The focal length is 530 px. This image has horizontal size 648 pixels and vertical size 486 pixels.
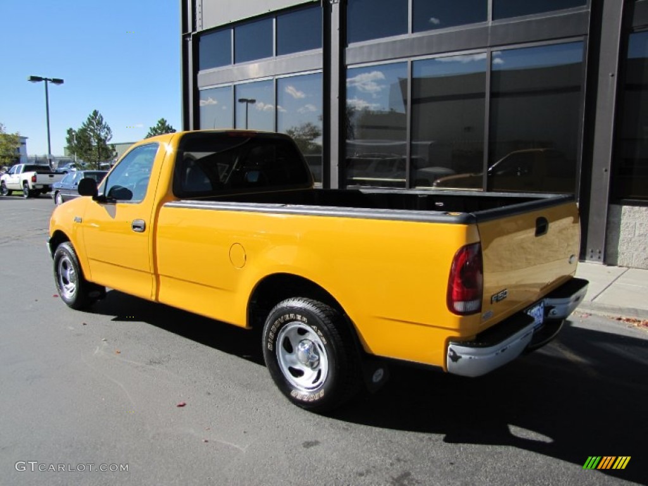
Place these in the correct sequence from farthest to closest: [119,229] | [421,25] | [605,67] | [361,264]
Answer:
[421,25] → [605,67] → [119,229] → [361,264]

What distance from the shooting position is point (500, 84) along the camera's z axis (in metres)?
8.87

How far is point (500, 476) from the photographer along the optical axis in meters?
2.85

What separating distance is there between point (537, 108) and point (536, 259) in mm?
5979

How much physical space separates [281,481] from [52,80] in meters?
36.6

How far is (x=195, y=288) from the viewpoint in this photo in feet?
14.0

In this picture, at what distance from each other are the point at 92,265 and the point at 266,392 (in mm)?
2649

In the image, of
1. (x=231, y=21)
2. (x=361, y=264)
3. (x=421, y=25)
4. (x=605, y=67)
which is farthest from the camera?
(x=231, y=21)

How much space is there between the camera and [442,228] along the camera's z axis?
9.23 ft

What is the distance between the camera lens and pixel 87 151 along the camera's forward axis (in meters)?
55.8

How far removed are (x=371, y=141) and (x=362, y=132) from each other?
1.02 feet

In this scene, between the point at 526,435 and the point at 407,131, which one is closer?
the point at 526,435

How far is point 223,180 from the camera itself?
200 inches

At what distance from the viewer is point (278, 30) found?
12.0m

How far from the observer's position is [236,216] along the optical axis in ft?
12.6

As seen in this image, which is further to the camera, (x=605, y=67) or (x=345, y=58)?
(x=345, y=58)

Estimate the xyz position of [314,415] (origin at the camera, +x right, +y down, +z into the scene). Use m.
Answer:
(-0.06, 1.17, 3.58)

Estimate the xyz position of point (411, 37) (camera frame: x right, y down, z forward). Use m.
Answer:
(1.61, -3.79, 9.76)

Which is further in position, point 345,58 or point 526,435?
point 345,58

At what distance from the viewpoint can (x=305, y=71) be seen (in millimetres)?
11438

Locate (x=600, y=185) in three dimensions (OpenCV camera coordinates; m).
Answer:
(4.18, -0.87, 7.99)

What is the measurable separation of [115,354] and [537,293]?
3.55 m

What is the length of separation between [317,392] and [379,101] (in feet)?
26.2
